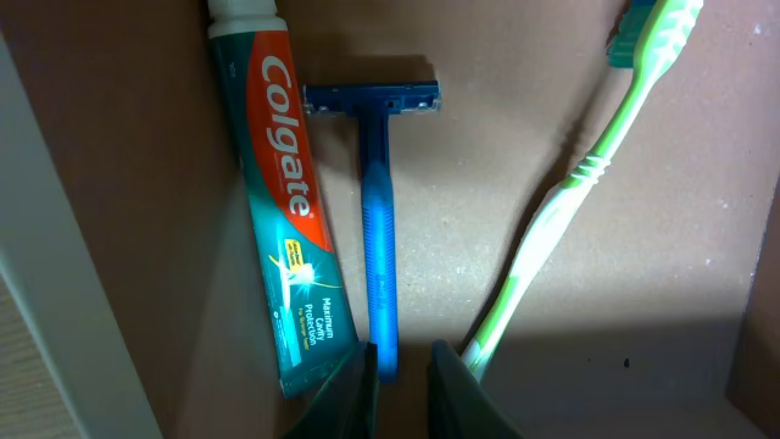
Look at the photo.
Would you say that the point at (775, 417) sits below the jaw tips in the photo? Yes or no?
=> Yes.
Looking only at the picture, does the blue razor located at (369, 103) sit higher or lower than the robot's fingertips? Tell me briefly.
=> In the picture, the blue razor located at (369, 103) appears higher than the robot's fingertips.
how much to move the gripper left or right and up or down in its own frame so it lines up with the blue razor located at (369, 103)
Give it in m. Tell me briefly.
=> The gripper should go 0.01 m left and 0.05 m up.
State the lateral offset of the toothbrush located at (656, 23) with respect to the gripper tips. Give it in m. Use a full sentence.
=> Measured left/right from the fingertips, the toothbrush located at (656, 23) sits 0.07 m right.
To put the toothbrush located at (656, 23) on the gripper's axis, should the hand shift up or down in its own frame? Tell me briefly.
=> Move up.
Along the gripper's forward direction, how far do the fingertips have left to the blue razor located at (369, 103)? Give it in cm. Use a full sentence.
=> The approach-axis offset between the TCP and the blue razor located at (369, 103) is 5 cm.
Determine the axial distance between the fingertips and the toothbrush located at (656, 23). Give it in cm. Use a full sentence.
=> The forward offset of the toothbrush located at (656, 23) from the gripper's fingertips along the approach axis is 5 cm.
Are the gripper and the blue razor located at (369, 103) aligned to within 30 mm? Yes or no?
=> No.
